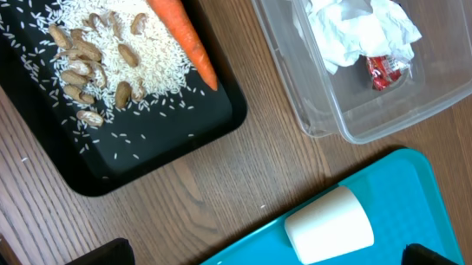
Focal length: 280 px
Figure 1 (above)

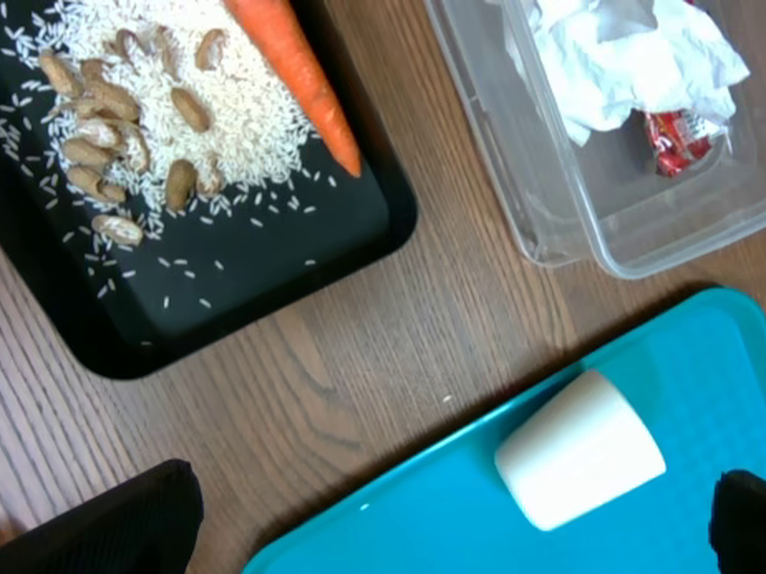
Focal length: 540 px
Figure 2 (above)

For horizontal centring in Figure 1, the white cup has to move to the left.
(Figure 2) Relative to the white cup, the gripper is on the left.
